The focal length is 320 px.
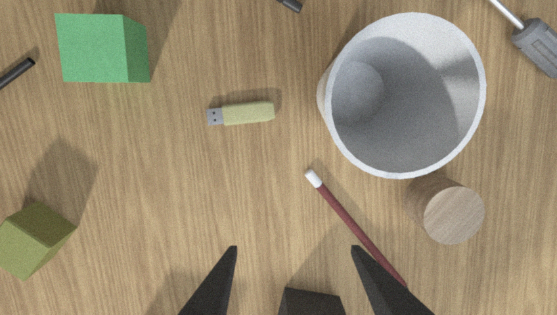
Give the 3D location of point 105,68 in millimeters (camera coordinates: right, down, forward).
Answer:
(-105, -54, 193)

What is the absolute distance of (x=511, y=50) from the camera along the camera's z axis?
240 millimetres

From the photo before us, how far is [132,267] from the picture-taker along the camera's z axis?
26.4 centimetres

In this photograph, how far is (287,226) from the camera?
0.263 meters

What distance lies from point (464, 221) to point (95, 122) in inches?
11.02

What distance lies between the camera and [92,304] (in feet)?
0.887

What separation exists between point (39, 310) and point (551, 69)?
1.459 ft

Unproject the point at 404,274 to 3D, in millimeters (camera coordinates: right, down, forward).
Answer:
(110, 102, 278)

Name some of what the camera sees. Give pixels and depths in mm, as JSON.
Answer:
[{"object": "cube", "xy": [32, 239], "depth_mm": 218}, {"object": "block", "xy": [102, 48], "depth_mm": 190}, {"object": "cylinder", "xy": [443, 208], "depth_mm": 227}, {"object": "plug", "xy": [241, 113], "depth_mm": 233}, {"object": "pen", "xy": [353, 225], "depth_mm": 257}, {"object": "screwdriver", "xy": [533, 40], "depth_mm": 221}]

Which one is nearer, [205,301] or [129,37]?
[205,301]

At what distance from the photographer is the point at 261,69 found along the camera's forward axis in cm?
23.4

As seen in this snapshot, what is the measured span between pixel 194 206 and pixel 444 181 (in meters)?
0.192

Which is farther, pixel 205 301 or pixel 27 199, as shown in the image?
pixel 27 199

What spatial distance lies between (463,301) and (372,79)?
0.218m

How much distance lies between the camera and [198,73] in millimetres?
233

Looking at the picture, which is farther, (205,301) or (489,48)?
(489,48)

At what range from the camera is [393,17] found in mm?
141

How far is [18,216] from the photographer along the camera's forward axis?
0.730 feet
